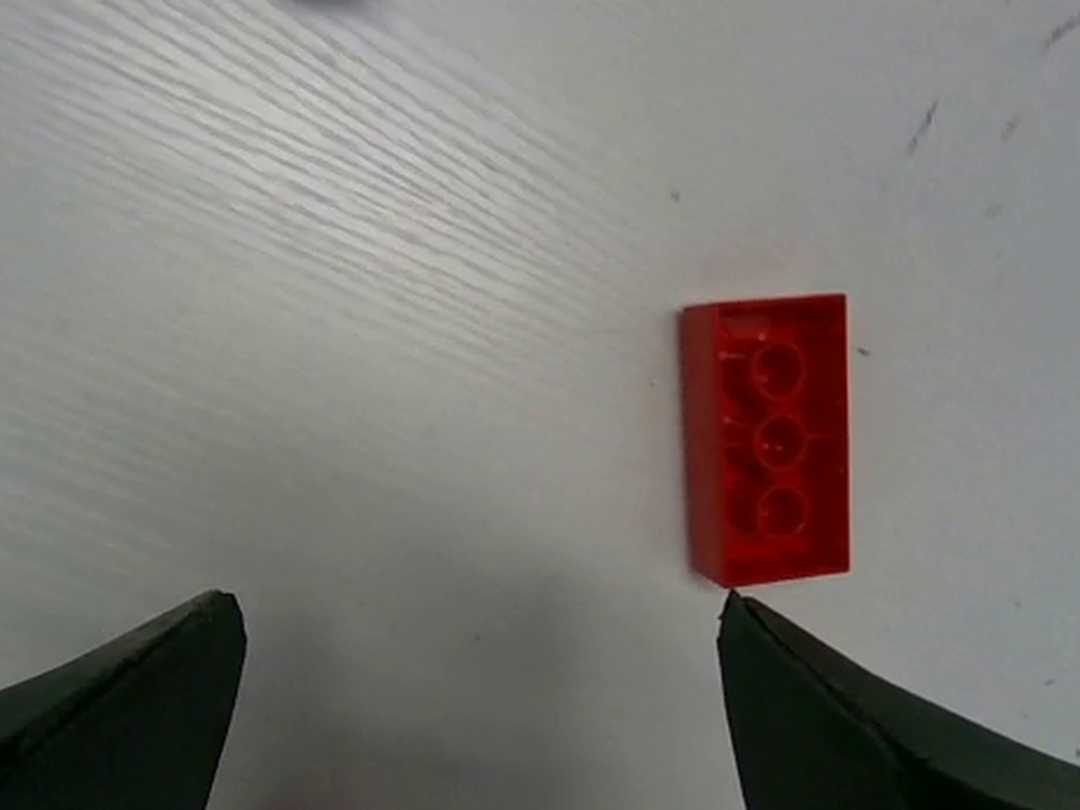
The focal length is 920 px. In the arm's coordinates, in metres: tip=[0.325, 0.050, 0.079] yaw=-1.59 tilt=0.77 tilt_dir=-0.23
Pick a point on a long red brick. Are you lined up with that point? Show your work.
Long red brick: at (769, 438)
Going straight down, the gripper lands at: (435, 546)
Error right in the image ≈ 0.075 m
Error up in the image ≈ 0.025 m
Image right, in the arm's axes = (cos(yaw), sin(yaw)) = (cos(-1.59), sin(-1.59)) = (-0.019, -1.000)
Image up, in the arm's axes = (-sin(yaw), cos(yaw)) = (1.000, -0.019)
Move = error right * image right + error up * image up = 0.075 * (-0.019, -1.000) + 0.025 * (1.000, -0.019) = (0.024, -0.075) m
New position = tip + move = (0.325, 0.050) + (0.024, -0.075) = (0.349, -0.025) m
Distance to move = sqrt(0.024^2 + (-0.075)^2) = 0.079 m
Lined up (within 0.02 m)? 0.079 >= 0.02, so no
